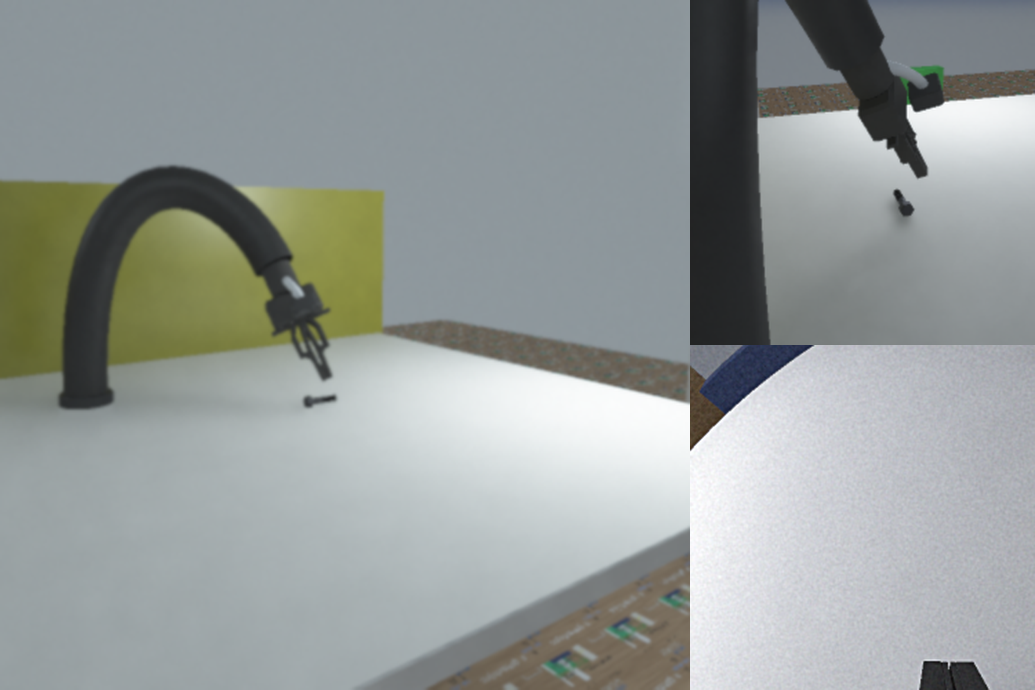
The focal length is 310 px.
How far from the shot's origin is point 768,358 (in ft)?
5.529

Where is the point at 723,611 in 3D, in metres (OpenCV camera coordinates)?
(-0.141, 0.085, 0.275)

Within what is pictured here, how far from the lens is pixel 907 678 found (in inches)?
6.06

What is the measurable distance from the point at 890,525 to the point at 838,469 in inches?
3.48

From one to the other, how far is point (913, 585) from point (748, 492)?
248mm

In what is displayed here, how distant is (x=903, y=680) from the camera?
15.4 centimetres

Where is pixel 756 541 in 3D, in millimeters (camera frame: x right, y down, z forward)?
(-104, 20, 292)

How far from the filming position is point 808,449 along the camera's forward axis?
0.320 metres

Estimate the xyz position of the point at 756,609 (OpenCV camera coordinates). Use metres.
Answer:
(-0.094, 0.075, 0.248)

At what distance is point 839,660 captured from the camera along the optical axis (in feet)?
0.599

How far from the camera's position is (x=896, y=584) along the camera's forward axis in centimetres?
18.7

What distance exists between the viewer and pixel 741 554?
0.978ft

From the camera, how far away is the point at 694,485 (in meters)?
0.486

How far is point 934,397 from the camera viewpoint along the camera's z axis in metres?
0.258
